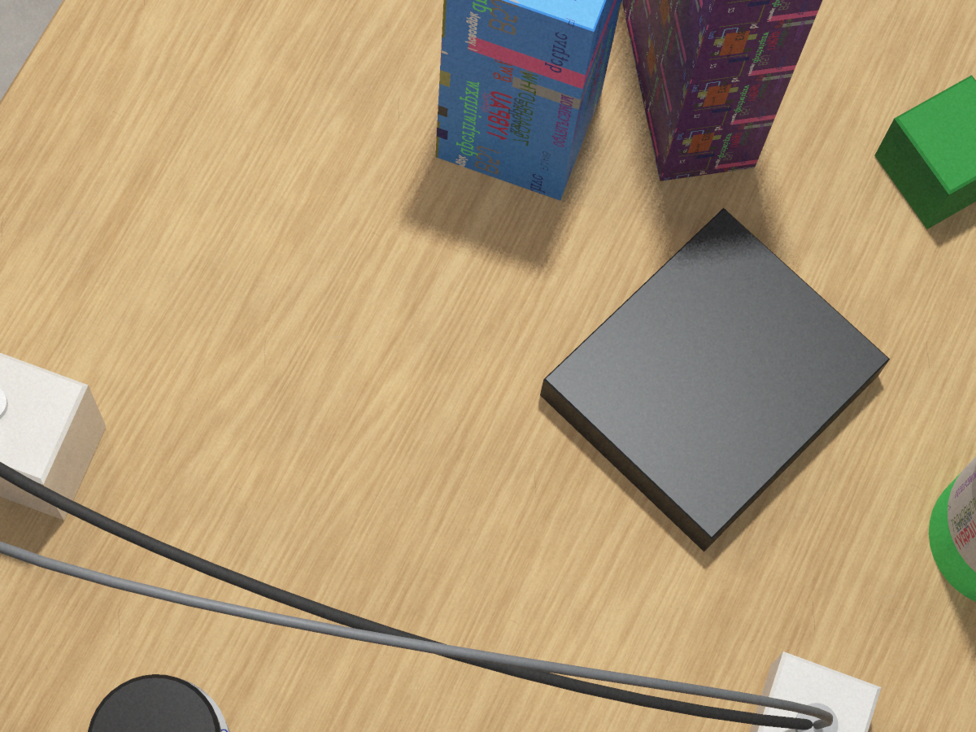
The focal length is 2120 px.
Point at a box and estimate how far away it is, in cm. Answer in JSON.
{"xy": [712, 378], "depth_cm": 111.2}
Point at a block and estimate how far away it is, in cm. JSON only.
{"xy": [934, 153], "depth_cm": 113.4}
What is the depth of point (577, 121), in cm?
108.5
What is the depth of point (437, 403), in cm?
113.1
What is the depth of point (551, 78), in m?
1.039
